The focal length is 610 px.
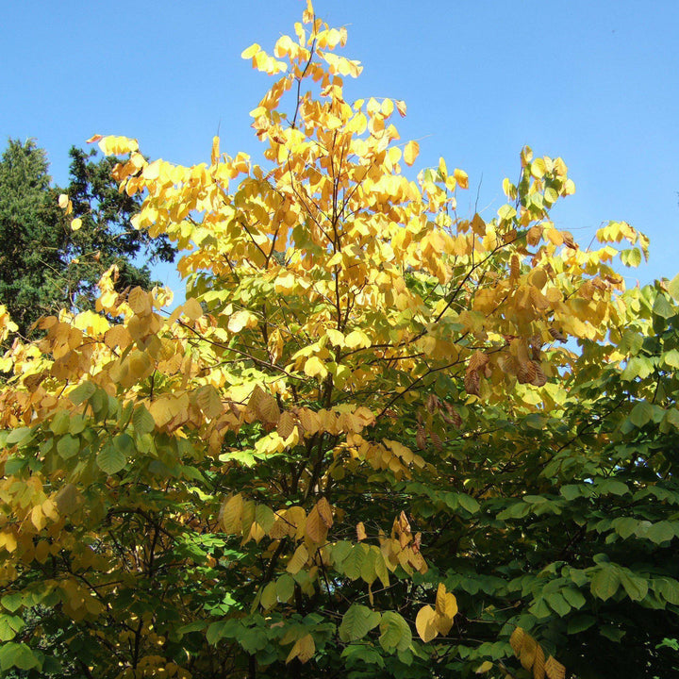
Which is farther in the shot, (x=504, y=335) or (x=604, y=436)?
(x=604, y=436)

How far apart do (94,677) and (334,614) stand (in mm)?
2093

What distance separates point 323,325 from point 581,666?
6.28 feet

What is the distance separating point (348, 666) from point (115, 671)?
2.02m

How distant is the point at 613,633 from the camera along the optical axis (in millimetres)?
2240

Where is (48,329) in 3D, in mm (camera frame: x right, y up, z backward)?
(-1022, 35, -2158)

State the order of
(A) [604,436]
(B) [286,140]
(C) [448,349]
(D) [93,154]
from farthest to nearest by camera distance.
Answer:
(D) [93,154] > (A) [604,436] > (B) [286,140] > (C) [448,349]

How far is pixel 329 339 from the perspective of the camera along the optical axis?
279 centimetres

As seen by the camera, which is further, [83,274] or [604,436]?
[83,274]

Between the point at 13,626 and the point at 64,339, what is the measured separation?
1.23 meters

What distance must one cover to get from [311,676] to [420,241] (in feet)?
7.86

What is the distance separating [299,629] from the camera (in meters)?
2.20

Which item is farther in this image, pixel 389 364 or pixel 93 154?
pixel 93 154

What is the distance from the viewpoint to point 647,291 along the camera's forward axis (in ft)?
8.99

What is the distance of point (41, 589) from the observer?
2688 millimetres

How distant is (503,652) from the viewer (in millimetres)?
2209

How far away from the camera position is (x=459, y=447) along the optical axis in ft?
10.9

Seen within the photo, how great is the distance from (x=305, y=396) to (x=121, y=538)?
1.59 m

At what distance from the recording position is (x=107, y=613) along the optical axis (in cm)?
371

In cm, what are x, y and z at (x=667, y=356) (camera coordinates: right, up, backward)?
(130, -7, -243)

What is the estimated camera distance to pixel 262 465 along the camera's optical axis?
3434mm

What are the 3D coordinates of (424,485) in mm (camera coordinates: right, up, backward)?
(409, -698, -2943)

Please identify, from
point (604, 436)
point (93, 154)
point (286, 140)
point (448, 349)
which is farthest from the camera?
point (93, 154)
